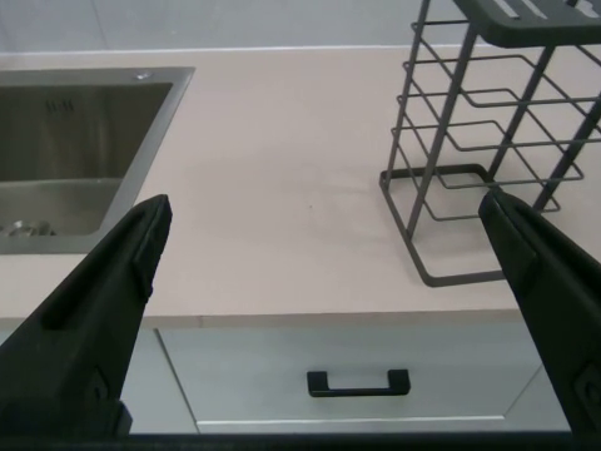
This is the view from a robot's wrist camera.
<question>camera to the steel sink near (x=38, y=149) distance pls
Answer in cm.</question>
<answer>67.1 cm</answer>
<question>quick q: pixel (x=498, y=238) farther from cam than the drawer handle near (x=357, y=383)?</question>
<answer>no</answer>
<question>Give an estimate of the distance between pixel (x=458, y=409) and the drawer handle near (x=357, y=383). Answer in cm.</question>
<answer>13.6 cm</answer>
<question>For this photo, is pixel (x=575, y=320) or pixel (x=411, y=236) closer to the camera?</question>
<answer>pixel (x=575, y=320)</answer>
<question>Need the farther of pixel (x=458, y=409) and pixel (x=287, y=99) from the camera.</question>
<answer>pixel (x=287, y=99)</answer>
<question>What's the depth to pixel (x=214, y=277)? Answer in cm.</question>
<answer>36.8 cm</answer>
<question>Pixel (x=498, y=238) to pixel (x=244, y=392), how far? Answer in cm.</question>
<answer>34.3 cm</answer>
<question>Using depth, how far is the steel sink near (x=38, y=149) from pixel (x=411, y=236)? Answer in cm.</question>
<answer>62.4 cm</answer>
